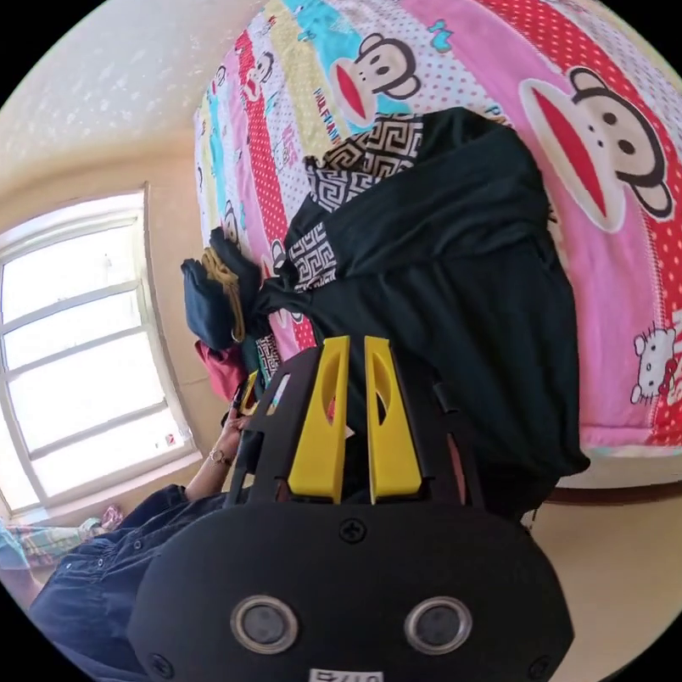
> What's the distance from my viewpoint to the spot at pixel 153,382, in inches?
Close to 48.3 in.
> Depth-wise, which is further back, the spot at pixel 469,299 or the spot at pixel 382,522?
The spot at pixel 469,299 lies farther out.
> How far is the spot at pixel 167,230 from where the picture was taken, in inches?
I'd say 43.8 in.
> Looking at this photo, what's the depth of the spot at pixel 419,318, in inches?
Somewhere near 12.1 in.
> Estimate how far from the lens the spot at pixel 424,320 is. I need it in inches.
Roughly 12.0 in.
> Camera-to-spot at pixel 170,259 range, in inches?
About 44.5 in.
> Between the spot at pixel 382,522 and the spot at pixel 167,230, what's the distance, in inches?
roughly 65.0 in
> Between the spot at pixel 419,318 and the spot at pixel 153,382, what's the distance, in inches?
I'd say 63.5 in.
